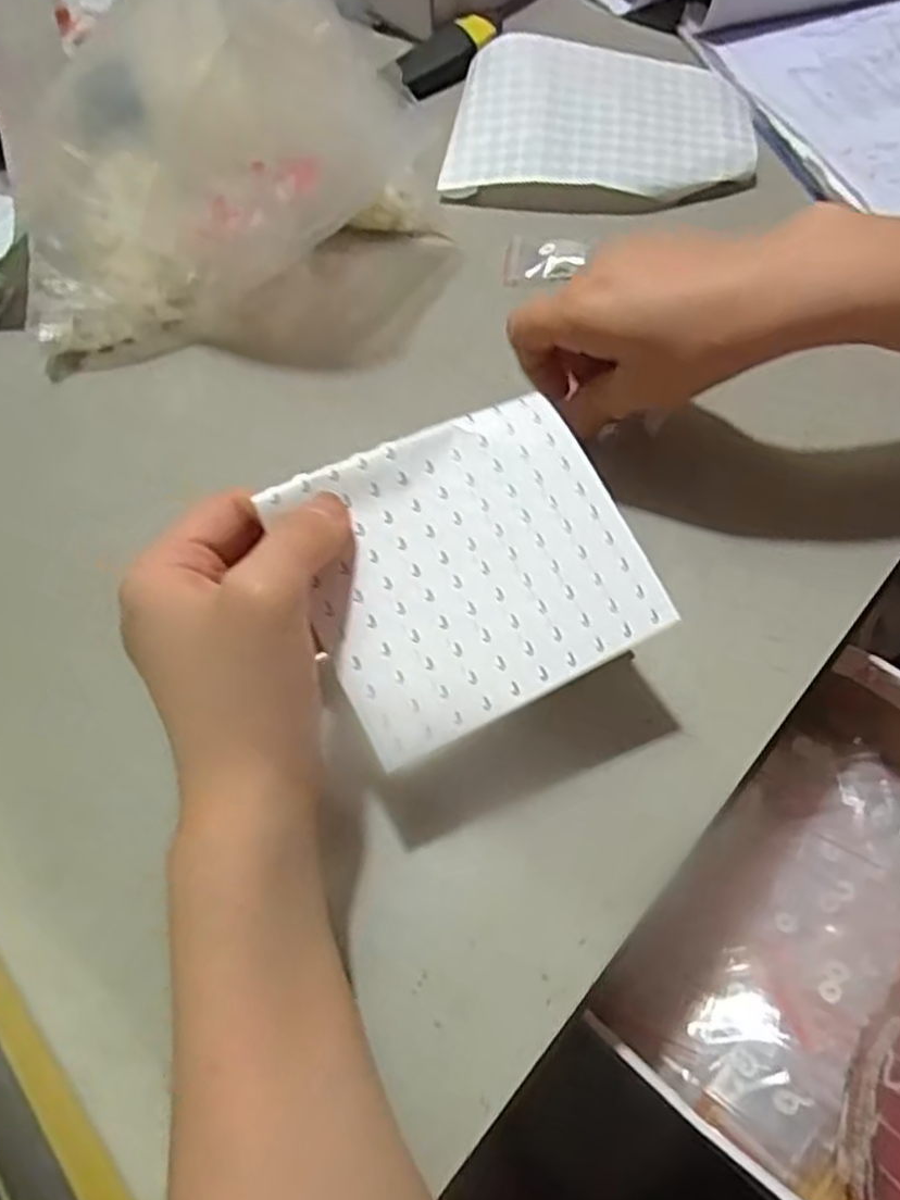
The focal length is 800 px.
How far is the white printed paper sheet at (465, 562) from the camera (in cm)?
30.6
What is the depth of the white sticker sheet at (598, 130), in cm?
52.1
